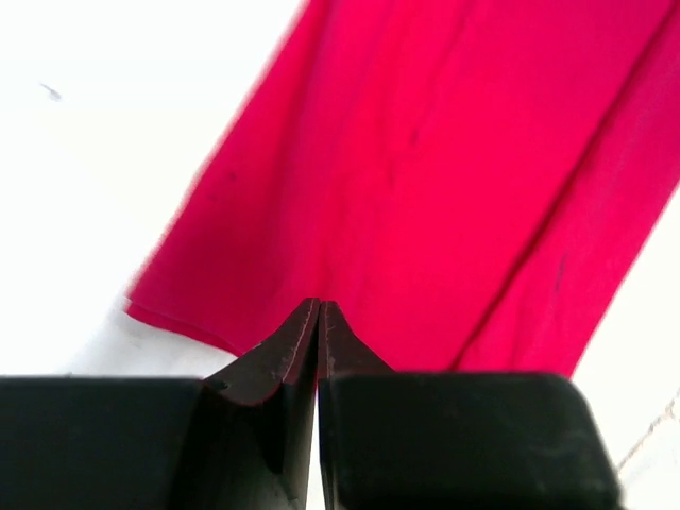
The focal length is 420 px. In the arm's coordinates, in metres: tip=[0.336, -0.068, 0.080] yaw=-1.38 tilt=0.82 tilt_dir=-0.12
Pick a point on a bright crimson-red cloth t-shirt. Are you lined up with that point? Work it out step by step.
Bright crimson-red cloth t-shirt: at (449, 169)
Spot straight below the gripper: (291, 285)
Offset right in the image ≈ 0.084 m
Offset up in the image ≈ 0.057 m
Image right, in the arm's axes = (cos(yaw), sin(yaw)) = (cos(-1.38), sin(-1.38)) = (0.190, -0.982)
Image up, in the arm's axes = (-sin(yaw), cos(yaw)) = (0.982, 0.190)
Move = offset right × image right + offset up × image up = 0.084 × (0.190, -0.982) + 0.057 × (0.982, 0.190) = (0.072, -0.072) m
Goal = tip + move = (0.336, -0.068) + (0.072, -0.072) = (0.408, -0.140) m
Length of the move = √(0.072² + (-0.072)²) = 0.102 m
Lined up (within 0.02 m)? 0.102 ≥ 0.02, so no
